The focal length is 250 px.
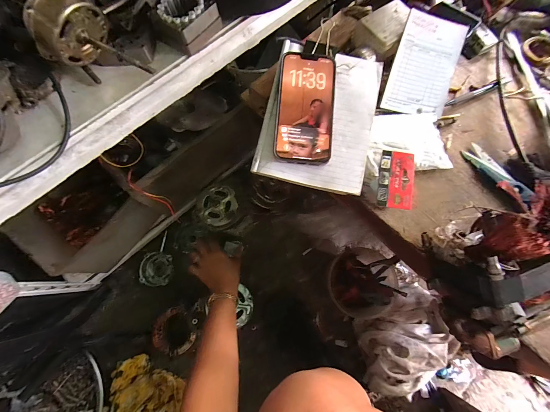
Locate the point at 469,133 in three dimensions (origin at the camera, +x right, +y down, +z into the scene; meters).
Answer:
(0.316, -0.117, 0.401)

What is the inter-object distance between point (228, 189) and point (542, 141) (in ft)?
1.951

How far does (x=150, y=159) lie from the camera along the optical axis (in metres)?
0.530

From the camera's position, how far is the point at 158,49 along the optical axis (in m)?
0.348

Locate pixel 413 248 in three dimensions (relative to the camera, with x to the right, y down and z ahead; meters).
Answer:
(0.203, 0.063, 0.361)

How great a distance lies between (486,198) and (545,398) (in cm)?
58.6

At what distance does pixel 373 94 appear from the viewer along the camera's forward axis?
364 millimetres

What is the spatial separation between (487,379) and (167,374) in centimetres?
76.3

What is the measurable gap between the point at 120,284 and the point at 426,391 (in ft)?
2.622

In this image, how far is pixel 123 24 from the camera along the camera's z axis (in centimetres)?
32.8

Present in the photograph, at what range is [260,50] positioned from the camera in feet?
1.924

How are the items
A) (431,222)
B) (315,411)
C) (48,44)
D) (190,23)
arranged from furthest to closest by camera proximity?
(431,222) > (190,23) > (48,44) > (315,411)

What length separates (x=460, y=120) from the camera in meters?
0.407

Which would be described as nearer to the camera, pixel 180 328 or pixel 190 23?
pixel 190 23

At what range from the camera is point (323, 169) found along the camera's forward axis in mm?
346

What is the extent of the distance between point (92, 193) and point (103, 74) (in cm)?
38.3

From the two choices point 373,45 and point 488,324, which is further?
point 373,45

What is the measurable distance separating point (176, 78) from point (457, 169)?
1.451 feet

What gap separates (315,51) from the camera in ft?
1.212

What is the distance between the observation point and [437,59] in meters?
0.400

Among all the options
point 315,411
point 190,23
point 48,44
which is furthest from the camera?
point 190,23

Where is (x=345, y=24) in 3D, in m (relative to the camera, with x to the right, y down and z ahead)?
(0.122, -0.313, 0.426)

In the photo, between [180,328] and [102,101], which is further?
[180,328]
